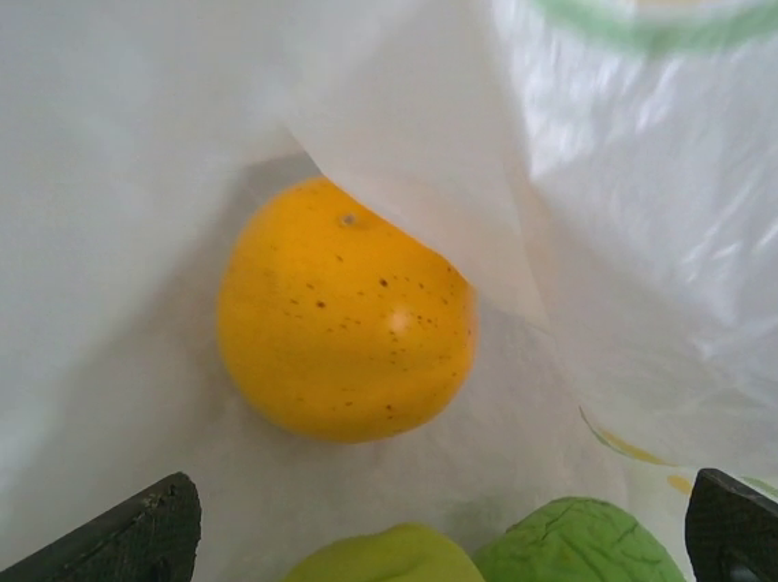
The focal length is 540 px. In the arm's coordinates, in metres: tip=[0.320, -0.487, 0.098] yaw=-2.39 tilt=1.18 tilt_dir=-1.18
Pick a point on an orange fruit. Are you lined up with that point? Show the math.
Orange fruit: at (347, 321)
Where the gripper would land if it went straight down: (241, 560)
Offset right in the image ≈ -0.004 m
Offset up in the image ≈ 0.052 m
Image right, in the arm's axes = (cos(yaw), sin(yaw)) = (cos(-2.39), sin(-2.39)) = (-0.731, -0.683)
Image up, in the arm's axes = (-sin(yaw), cos(yaw)) = (0.683, -0.731)
Move = offset right × image right + offset up × image up = -0.004 × (-0.731, -0.683) + 0.052 × (0.683, -0.731) = (0.038, -0.035) m
Target = tip + move = (0.320, -0.487) + (0.038, -0.035) = (0.358, -0.522) m
Length of the move = √(0.038² + (-0.035)²) = 0.052 m
Lined up (within 0.02 m)? 0.052 ≥ 0.02, so no
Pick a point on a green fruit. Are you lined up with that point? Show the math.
Green fruit: at (579, 573)
Where the gripper would land if it went straight down: (241, 560)
Offset right in the image ≈ 0.086 m
Offset up in the image ≈ -0.003 m
Image right, in the arm's axes = (cos(yaw), sin(yaw)) = (cos(-2.39), sin(-2.39)) = (-0.731, -0.683)
Image up, in the arm's axes = (-sin(yaw), cos(yaw)) = (0.683, -0.731)
Move = offset right × image right + offset up × image up = 0.086 × (-0.731, -0.683) + (-0.003) × (0.683, -0.731) = (-0.065, -0.057) m
Target = tip + move = (0.320, -0.487) + (-0.065, -0.057) = (0.255, -0.544) m
Length of the move = √((-0.065)² + (-0.057)²) = 0.086 m
Lined up (within 0.02 m)? 0.086 ≥ 0.02, so no
